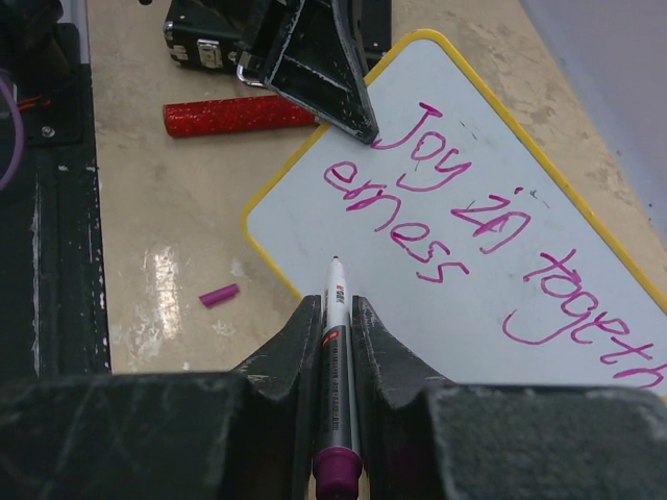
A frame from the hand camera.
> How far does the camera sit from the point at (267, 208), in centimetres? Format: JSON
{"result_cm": 32.4}
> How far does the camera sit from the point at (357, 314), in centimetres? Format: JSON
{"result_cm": 12.3}
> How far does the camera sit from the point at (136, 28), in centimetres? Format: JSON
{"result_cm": 58.0}
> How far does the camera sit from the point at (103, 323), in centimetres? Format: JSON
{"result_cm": 42.1}
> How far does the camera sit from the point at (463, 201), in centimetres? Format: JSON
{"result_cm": 27.3}
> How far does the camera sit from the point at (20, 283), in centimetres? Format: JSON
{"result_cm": 42.0}
